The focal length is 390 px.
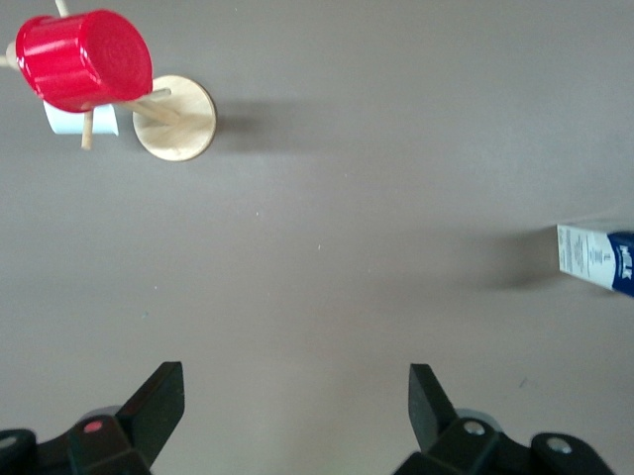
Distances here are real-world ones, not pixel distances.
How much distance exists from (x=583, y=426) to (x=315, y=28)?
0.752 m

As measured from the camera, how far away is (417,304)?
0.602 meters

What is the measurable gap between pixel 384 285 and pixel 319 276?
103 mm

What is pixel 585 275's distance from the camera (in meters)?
0.520

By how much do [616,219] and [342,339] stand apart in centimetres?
45.4

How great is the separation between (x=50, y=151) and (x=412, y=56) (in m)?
0.570

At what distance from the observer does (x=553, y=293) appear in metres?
0.590

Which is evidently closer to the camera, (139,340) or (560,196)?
(560,196)

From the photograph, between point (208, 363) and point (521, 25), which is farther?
point (208, 363)

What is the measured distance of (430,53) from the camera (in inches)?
21.52

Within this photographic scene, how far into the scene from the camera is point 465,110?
556mm

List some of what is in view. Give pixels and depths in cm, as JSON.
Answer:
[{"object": "carton", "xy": [600, 260], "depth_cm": 48.7}]

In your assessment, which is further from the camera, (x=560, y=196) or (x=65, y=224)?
(x=65, y=224)

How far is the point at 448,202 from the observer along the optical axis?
0.577m

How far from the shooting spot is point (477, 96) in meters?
0.552

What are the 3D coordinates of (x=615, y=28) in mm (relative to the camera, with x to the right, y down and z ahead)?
(410, -297, 531)

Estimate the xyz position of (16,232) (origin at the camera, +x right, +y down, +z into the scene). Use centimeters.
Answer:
(-49.0, -1.6, 61.4)

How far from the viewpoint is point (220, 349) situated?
0.629 meters
